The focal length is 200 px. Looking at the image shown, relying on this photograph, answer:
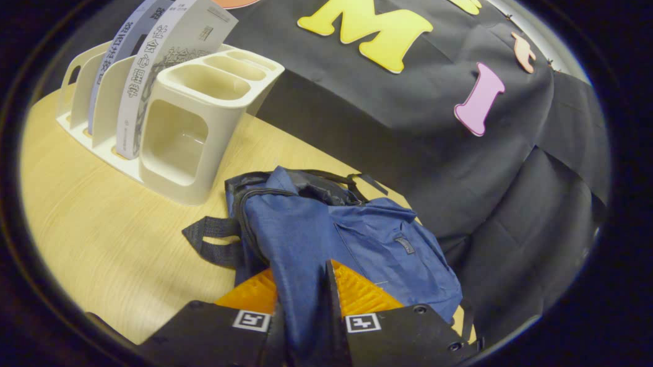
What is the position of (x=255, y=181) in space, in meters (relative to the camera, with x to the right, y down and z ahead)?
(-0.091, -0.005, 0.254)

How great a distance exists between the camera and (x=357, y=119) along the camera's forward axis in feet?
1.91

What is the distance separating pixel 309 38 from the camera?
1.488 feet

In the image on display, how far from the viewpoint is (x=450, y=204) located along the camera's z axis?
0.71m

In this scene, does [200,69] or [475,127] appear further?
[475,127]

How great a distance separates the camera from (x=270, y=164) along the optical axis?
0.39 metres

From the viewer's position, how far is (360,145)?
2.090 ft

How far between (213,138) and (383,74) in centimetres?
54.9

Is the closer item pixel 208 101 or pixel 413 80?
pixel 208 101

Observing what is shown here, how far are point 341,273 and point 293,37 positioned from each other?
2.151ft

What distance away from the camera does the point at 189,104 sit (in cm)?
12.1

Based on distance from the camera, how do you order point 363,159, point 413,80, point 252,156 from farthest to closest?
1. point 363,159
2. point 413,80
3. point 252,156

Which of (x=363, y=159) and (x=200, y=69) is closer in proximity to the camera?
(x=200, y=69)

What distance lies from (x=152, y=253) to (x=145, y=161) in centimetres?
11.3

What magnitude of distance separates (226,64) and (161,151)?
0.616 feet

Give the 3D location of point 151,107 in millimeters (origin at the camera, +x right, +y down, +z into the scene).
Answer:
(-160, -84, 124)

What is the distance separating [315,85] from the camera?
0.53 meters

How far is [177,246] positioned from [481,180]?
36.44 inches

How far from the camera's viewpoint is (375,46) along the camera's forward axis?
465mm

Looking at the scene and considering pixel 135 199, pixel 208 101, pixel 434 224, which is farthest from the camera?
pixel 434 224

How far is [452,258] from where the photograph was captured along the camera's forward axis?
740mm

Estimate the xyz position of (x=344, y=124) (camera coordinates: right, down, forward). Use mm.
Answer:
(57, -203, 595)

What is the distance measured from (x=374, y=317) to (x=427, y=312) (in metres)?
0.02
